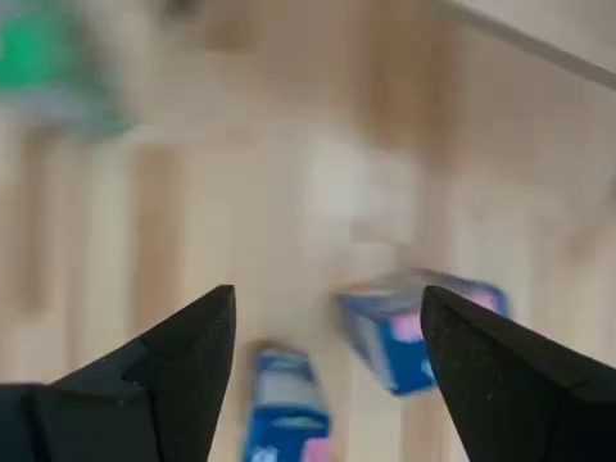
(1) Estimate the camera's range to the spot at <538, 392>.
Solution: 2.5 inches
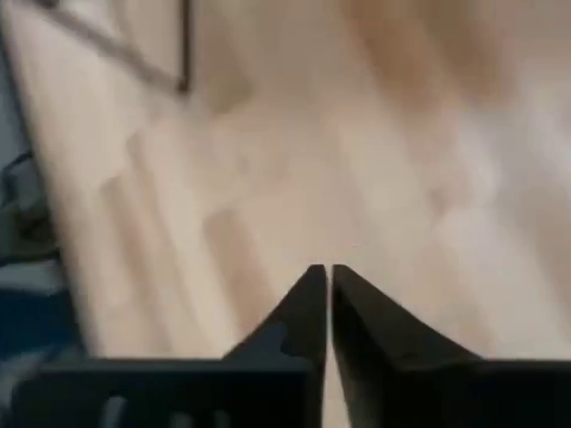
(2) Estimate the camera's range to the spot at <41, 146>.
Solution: 15.6 inches
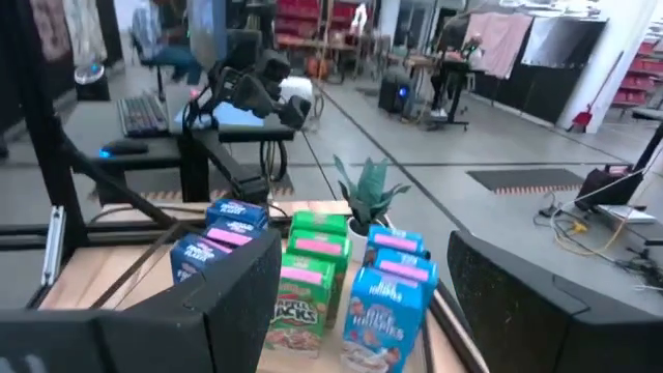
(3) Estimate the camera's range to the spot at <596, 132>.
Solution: 236.2 inches
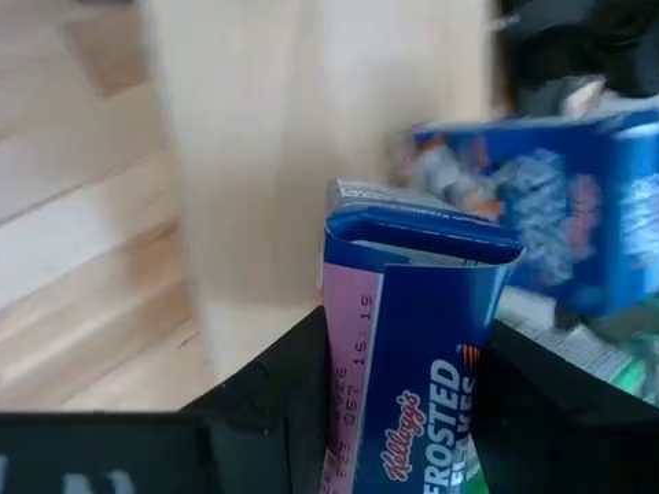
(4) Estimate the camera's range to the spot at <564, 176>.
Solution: 6.4 inches
